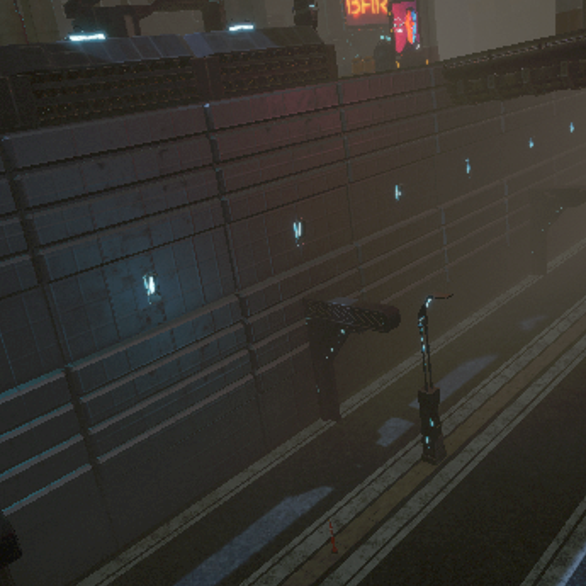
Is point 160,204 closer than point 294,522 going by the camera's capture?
Yes

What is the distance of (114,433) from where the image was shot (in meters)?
14.8

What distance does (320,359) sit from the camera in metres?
20.2

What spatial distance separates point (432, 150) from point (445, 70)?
132 inches

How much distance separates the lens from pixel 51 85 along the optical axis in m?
12.9

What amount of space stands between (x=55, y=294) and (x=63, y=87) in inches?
209

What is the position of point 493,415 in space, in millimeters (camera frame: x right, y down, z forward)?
(6786, 4205, 20007)

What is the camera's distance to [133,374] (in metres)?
15.1

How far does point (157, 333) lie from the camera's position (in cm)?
1542

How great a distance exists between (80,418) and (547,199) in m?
26.6

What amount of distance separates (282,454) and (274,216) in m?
8.26

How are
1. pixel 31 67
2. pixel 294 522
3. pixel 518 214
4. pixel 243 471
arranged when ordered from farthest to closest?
1. pixel 518 214
2. pixel 243 471
3. pixel 294 522
4. pixel 31 67

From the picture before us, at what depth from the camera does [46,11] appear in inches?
630

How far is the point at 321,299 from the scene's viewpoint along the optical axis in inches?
745

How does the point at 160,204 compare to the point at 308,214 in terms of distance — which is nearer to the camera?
the point at 160,204

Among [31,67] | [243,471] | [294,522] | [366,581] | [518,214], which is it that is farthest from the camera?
[518,214]

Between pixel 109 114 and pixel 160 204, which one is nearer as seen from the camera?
pixel 109 114

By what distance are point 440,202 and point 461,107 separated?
4.39 m

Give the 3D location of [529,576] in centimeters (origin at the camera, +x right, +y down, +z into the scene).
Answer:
(538, 659, 1365)

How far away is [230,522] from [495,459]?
329 inches

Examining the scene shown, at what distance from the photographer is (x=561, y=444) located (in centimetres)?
1813

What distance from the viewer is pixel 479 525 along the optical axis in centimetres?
1527

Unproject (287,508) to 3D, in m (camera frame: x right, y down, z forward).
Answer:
(-0.26, 6.45, 16.61)
